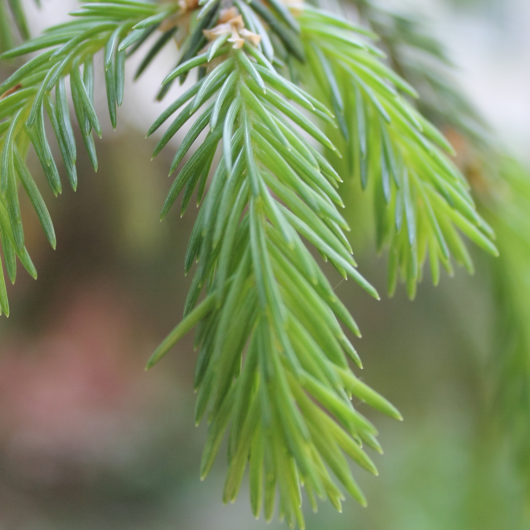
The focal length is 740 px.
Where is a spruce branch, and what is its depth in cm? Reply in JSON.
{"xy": [268, 290], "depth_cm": 11.9}
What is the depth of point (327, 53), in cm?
15.8
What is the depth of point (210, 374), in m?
0.12
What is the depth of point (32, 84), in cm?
13.7
